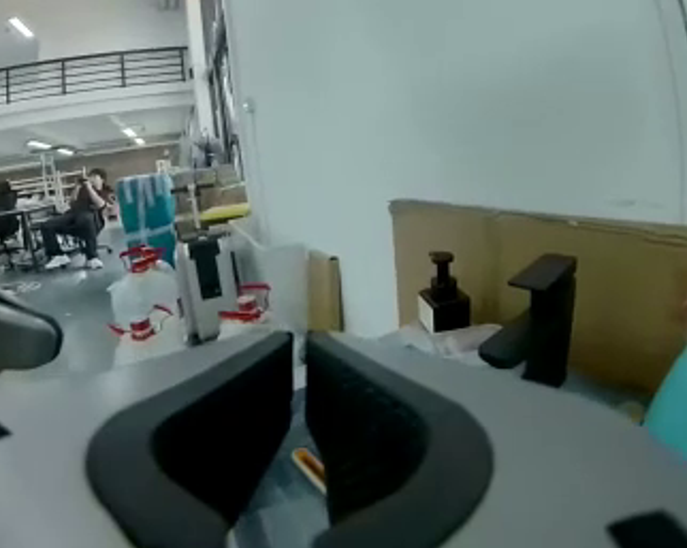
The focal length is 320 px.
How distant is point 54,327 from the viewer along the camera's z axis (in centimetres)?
13.2

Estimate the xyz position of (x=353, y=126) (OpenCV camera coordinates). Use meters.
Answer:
(0.032, -0.400, 0.819)

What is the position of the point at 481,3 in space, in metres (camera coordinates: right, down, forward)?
(0.241, -0.418, 0.383)

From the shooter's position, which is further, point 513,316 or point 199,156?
point 199,156

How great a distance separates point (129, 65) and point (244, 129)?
462.2 cm

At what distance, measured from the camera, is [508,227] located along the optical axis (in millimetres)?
486

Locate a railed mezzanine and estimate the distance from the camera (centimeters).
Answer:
(30, 86), 335.7 centimeters

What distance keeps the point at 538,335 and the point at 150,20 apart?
6.585 metres

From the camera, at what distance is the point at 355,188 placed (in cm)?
90.3

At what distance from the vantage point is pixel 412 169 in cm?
67.1

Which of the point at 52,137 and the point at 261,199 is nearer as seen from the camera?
the point at 261,199

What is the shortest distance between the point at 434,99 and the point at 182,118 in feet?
18.935

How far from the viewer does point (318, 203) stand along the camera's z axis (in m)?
1.154

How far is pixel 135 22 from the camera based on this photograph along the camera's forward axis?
3683mm

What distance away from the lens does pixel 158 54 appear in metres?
4.201

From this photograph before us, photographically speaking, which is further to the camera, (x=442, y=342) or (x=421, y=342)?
(x=421, y=342)

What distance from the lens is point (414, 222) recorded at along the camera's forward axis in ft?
2.276

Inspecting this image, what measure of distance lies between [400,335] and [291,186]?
0.984 metres
